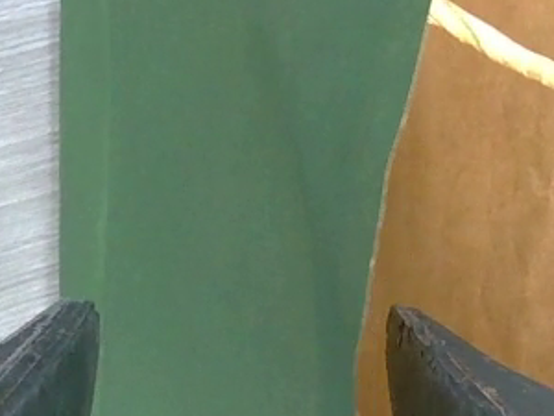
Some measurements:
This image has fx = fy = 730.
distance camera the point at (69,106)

In camera coordinates, the point at (69,106) has a depth of 14 in.

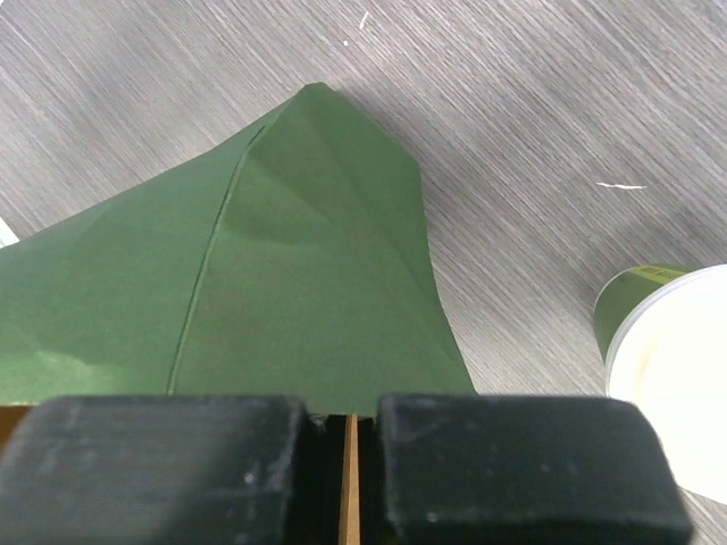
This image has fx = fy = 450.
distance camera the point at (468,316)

In camera coordinates, the point at (468,316) has a depth of 11 in.

